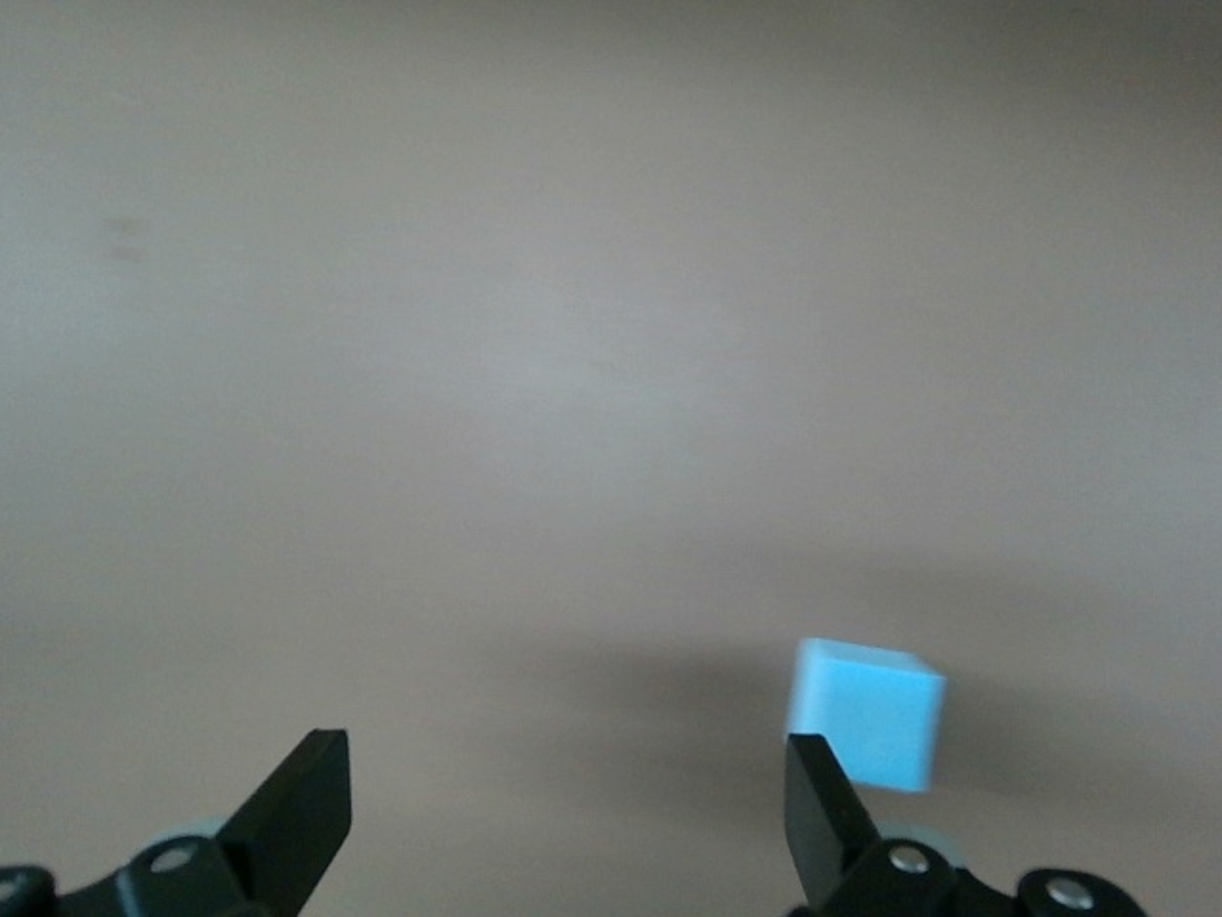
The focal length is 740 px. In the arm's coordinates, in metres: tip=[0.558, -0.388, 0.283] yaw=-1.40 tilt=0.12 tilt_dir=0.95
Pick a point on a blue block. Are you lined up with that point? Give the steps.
Blue block: at (871, 698)
Going straight down, the gripper lands at: (641, 569)
Offset right in the image ≈ 0.123 m
Offset up in the image ≈ -0.060 m
Image right, in the arm's axes = (cos(yaw), sin(yaw)) = (cos(-1.40), sin(-1.40)) = (0.170, -0.985)
Image up, in the arm's axes = (-sin(yaw), cos(yaw)) = (0.985, 0.170)
Move = offset right × image right + offset up × image up = 0.123 × (0.170, -0.985) + (-0.060) × (0.985, 0.170) = (-0.038, -0.131) m
Goal = tip + move = (0.558, -0.388) + (-0.038, -0.131) = (0.520, -0.519) m
Distance to move = √((-0.038)² + (-0.131)²) = 0.136 m
Lined up (within 0.02 m)? 0.136 ≥ 0.02, so no
